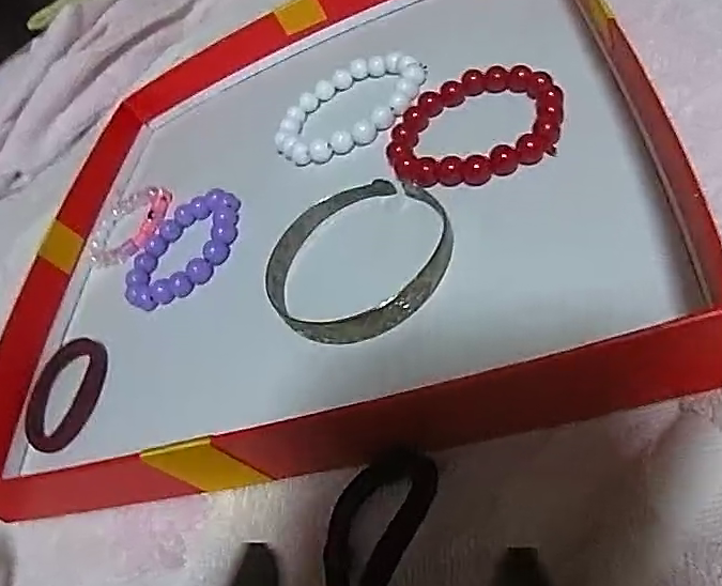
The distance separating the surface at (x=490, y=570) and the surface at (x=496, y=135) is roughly 14.6 centimeters.
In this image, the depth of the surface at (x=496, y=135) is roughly 22.1 centimeters.
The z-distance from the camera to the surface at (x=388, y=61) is 27.3 centimeters.
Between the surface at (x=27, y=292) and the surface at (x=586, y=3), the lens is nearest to the surface at (x=586, y=3).
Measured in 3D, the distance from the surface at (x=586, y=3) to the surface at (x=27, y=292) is 27.4 centimeters.
